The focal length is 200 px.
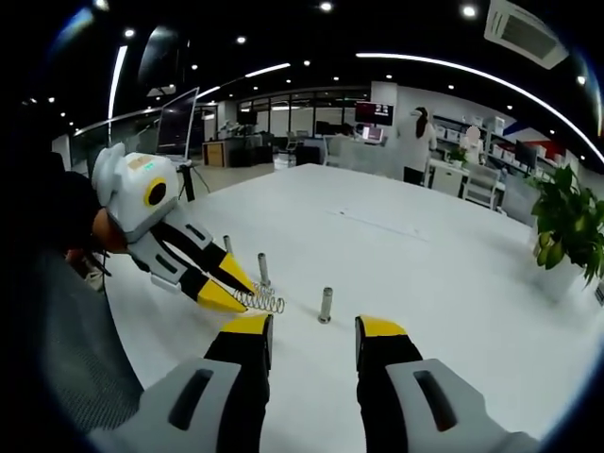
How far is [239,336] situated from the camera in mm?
77

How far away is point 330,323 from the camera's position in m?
0.249

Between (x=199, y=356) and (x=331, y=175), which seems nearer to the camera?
(x=199, y=356)

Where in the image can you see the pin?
[326,305]

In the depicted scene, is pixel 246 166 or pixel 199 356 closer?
pixel 199 356

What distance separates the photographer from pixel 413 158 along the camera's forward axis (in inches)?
80.98

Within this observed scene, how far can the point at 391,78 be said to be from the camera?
13.109 feet

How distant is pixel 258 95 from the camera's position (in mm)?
5375

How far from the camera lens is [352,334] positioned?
23.1 centimetres

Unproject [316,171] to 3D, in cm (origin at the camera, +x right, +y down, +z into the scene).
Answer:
(3.6, -32.3, 105.2)

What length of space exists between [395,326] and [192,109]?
2.196 ft

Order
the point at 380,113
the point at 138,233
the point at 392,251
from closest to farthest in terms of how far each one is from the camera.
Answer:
the point at 138,233, the point at 392,251, the point at 380,113

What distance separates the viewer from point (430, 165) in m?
2.296

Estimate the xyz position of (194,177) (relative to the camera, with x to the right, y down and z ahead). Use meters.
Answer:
(-2.489, -1.145, 3.710)

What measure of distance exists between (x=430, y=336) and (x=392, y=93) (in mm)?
6036

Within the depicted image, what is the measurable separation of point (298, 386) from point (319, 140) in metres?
4.850

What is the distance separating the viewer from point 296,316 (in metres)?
0.257

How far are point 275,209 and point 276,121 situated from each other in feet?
20.694

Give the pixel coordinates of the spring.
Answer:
(260, 300)
